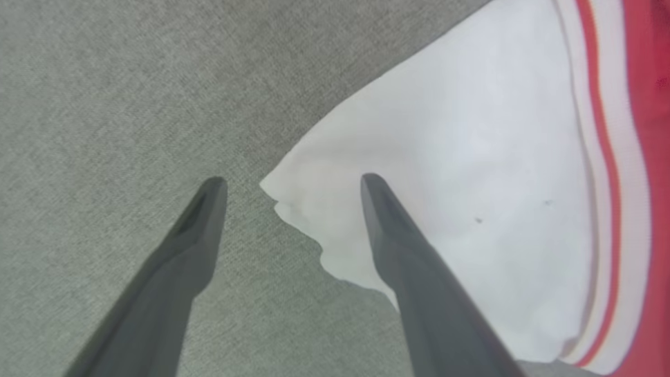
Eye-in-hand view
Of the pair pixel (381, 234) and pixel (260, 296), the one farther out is pixel (260, 296).
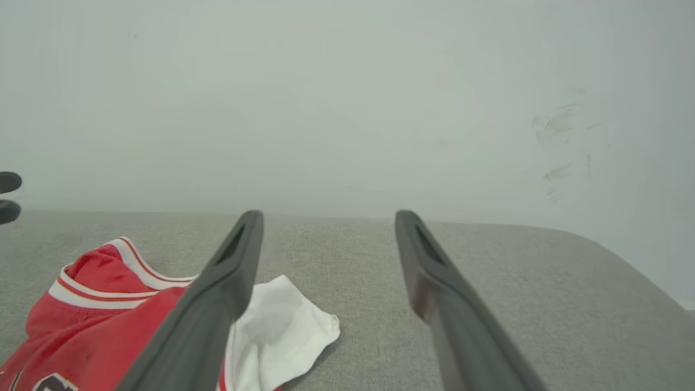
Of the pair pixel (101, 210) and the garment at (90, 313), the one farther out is pixel (101, 210).
